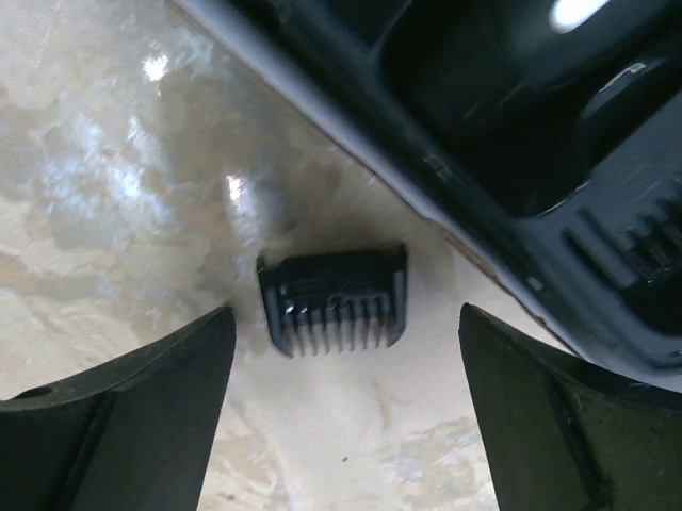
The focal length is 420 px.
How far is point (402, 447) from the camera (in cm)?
20.5
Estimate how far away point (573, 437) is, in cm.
7.1
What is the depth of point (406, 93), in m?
0.07
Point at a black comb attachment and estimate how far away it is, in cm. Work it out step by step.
Position in the image: (330, 302)
Edge pixels: (264, 307), (406, 296)
Size in pixels = sqrt((406 - 264)**2 + (307 - 296)**2) = 142 px
True size ~ 4.8 cm
Depth = focal length * true size / size in pixels = 420 * 4.8 / 142 = 14.2 cm
